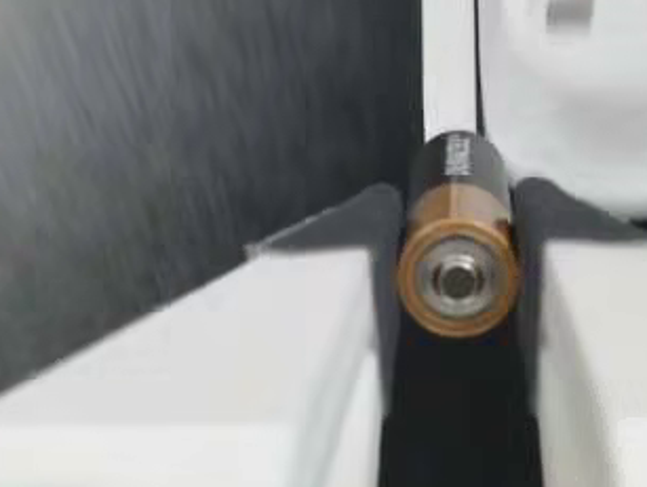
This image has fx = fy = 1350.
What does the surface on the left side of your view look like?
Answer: It is a dark grey surface with a lighter sheen toward the upper left.
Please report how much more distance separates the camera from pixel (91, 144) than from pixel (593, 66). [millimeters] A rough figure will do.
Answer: ~32 millimeters.
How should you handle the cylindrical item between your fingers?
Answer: Grip it gently by its sides and avoid bridging its two ends with metal.
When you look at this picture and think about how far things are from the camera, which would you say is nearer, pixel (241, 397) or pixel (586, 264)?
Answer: Pixel (241, 397).
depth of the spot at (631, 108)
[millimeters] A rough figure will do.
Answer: ~202 millimeters.
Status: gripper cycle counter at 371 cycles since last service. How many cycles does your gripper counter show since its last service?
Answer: The counter shows 371 cycles since the last service.
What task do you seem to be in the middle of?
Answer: Handling a battery
